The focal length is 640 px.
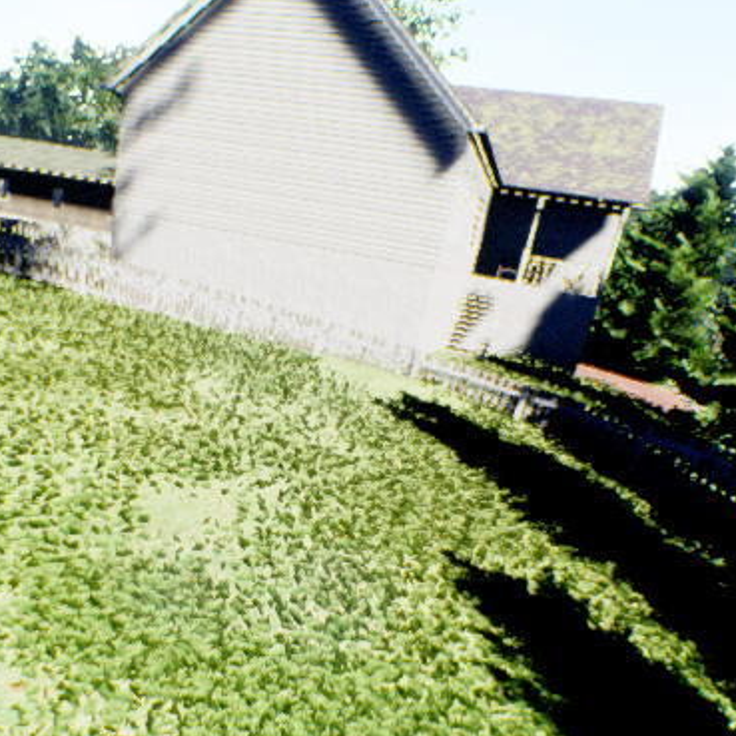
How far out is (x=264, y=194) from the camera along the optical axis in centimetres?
1903

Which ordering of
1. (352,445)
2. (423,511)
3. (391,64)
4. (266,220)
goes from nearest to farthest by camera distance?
(423,511) → (352,445) → (391,64) → (266,220)

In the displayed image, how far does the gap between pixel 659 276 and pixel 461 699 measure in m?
36.8

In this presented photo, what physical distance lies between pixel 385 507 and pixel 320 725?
4087 mm

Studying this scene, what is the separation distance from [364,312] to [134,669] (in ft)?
50.0

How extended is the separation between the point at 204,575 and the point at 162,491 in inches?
64.0

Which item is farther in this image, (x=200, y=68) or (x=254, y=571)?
(x=200, y=68)

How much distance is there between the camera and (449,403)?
1549 cm

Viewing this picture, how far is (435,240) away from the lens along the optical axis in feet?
59.4

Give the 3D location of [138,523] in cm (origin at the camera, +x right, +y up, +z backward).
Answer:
(-223, -150, -580)

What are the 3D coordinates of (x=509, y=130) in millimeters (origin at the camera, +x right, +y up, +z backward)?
(5573, 9534, -29629)

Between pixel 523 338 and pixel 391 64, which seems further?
pixel 523 338

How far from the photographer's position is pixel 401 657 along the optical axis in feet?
17.1

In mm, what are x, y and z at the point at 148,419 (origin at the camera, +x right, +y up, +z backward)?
(-3113, -734, -8681)

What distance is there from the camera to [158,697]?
12.6 ft

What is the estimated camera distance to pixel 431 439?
11758mm

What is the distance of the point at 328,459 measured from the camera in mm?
9234

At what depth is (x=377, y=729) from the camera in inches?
168

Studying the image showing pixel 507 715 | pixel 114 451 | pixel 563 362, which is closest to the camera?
pixel 507 715

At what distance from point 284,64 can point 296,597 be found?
16.6 meters

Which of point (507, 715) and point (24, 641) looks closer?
point (24, 641)

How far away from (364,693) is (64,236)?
3353cm

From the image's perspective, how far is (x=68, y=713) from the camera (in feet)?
11.1
